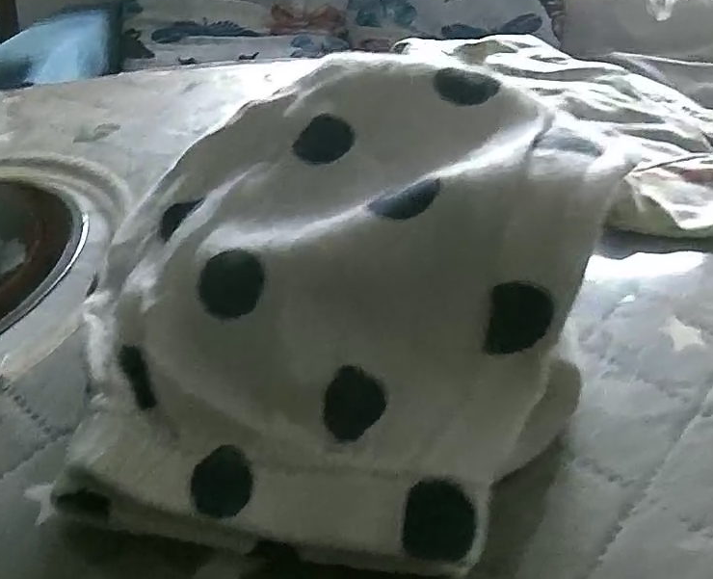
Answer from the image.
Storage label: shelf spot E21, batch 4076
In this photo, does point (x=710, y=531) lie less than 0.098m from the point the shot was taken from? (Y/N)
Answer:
N
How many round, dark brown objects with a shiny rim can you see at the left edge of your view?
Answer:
Just one
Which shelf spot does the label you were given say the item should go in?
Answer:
Shelf spot E21
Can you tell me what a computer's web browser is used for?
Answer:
A web browser is used to open and view websites.
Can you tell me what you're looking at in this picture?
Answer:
A white cloth item with black polka dots sits on a grey quilted surface, with a dark rounded object at the left edge and patterned fabric behind.
